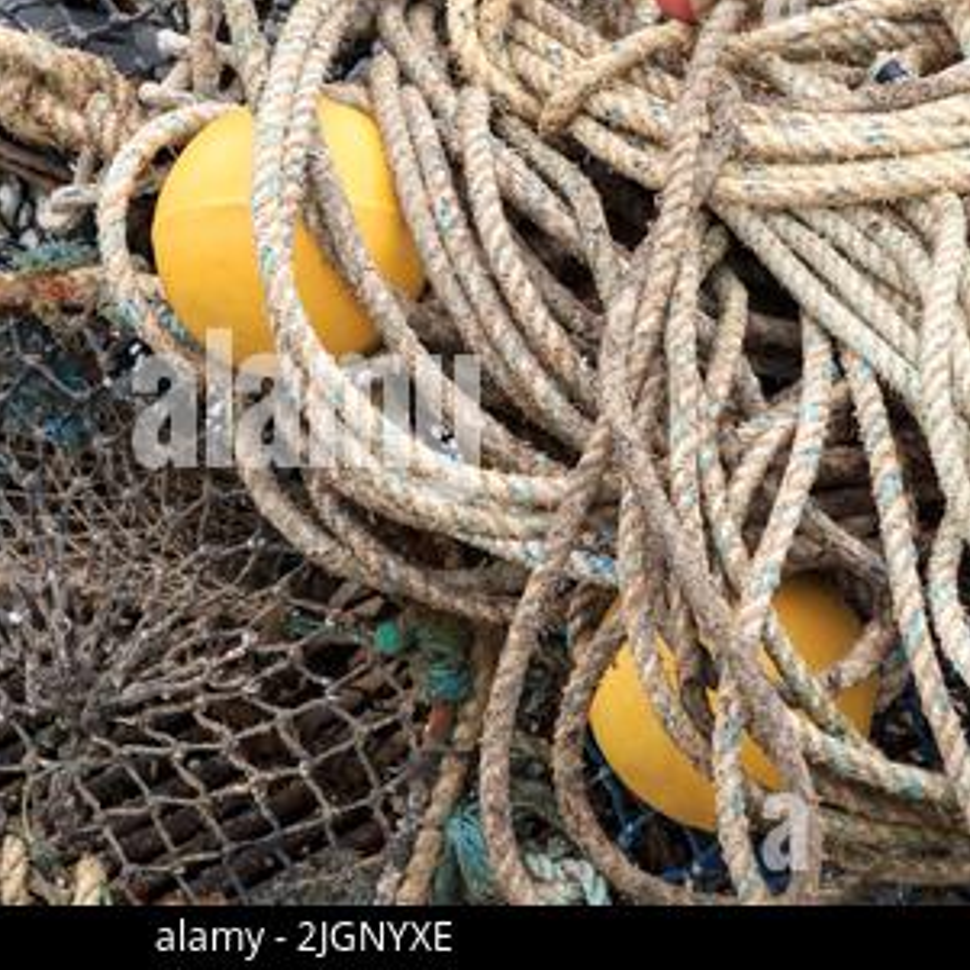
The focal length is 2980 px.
> What does the yellow float at 659,749 measure across? Use cm.
14 cm
> From the camera, how far is the yellow float at 659,749? Use cm.
147 cm
